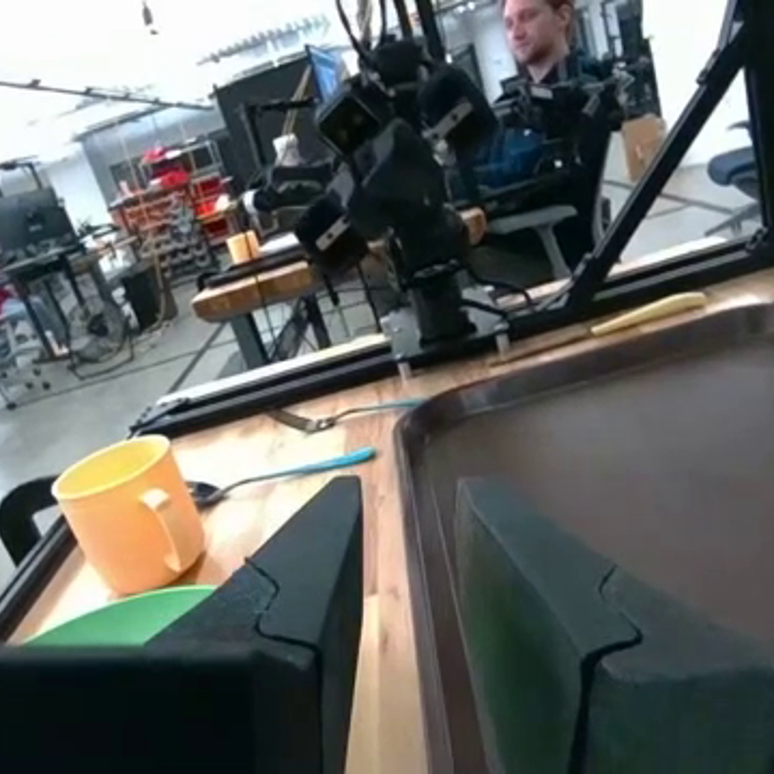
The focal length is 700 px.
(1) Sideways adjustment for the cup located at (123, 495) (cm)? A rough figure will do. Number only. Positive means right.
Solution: -17
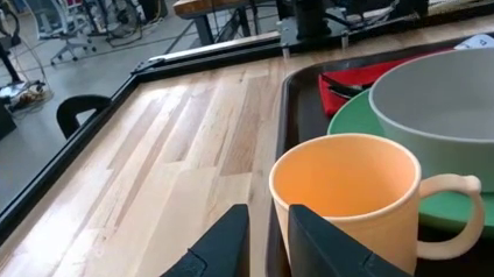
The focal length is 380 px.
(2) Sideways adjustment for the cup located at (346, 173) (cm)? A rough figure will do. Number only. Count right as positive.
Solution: 6
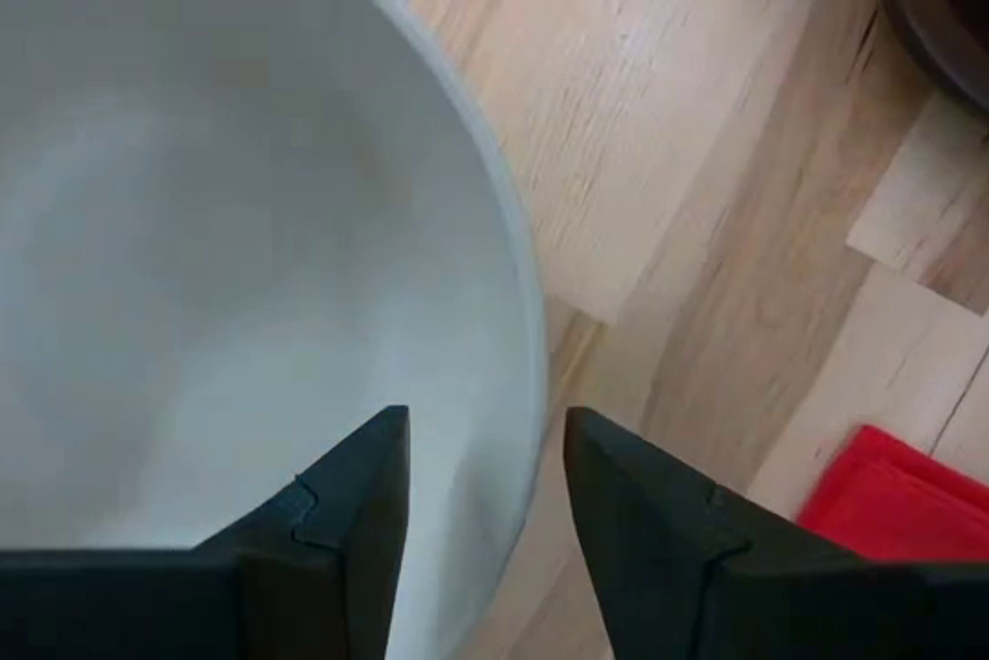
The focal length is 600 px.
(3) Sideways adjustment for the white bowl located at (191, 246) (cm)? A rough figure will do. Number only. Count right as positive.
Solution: -7
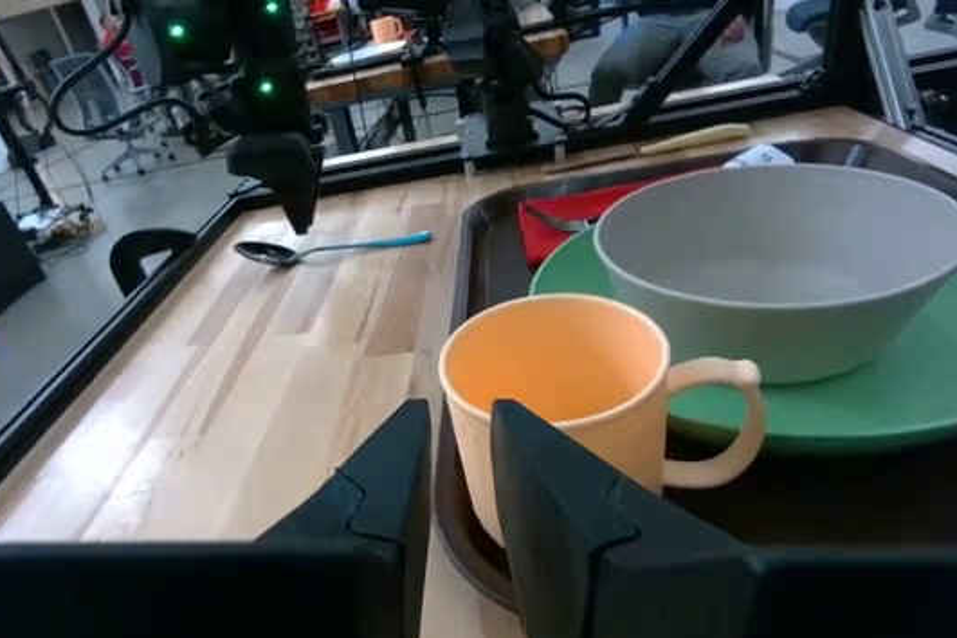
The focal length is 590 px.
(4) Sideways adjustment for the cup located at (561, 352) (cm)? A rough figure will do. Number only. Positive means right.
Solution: 5
